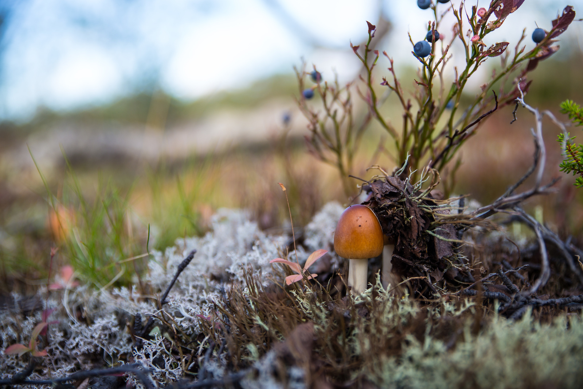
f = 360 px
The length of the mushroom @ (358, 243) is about 4.3 centimetres.
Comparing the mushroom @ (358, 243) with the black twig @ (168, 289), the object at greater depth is the black twig.
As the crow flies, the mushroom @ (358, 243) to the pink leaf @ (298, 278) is 3.8 centimetres.
